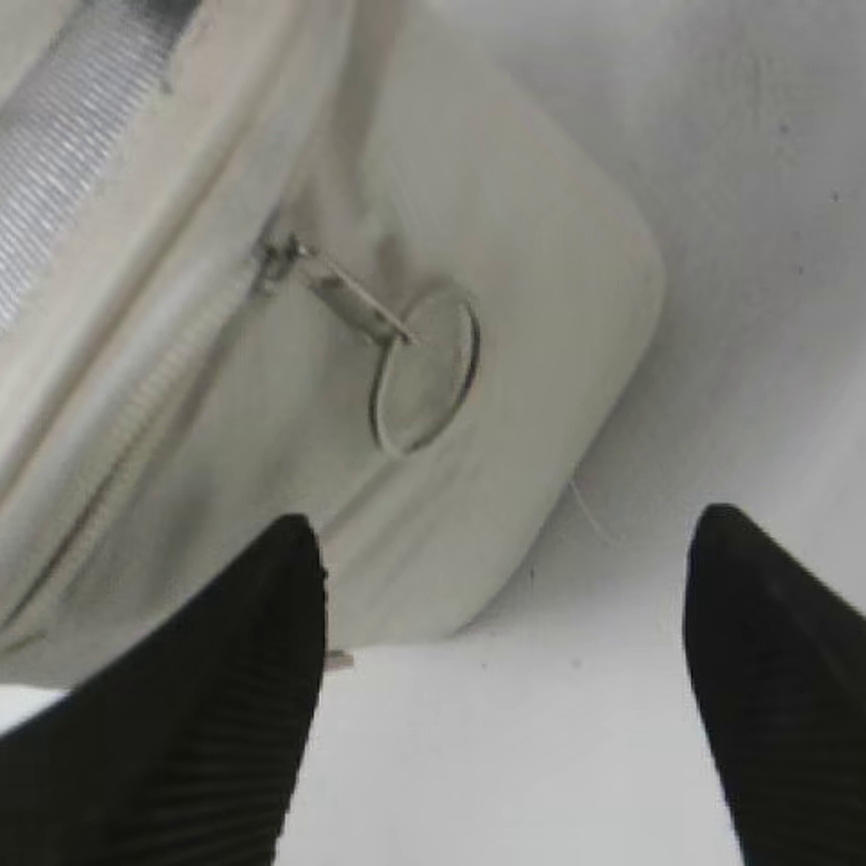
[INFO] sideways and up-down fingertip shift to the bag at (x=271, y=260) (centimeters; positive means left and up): [3, 4]
